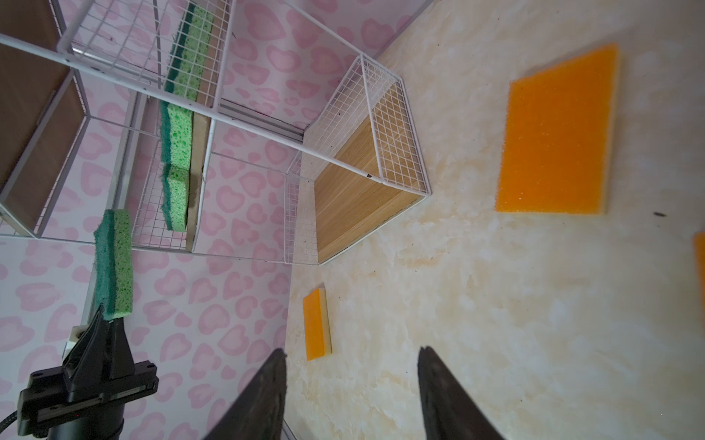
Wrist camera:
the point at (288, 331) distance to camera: 63.3cm.
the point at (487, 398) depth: 22.7cm.
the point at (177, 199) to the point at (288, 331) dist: 47.7cm.
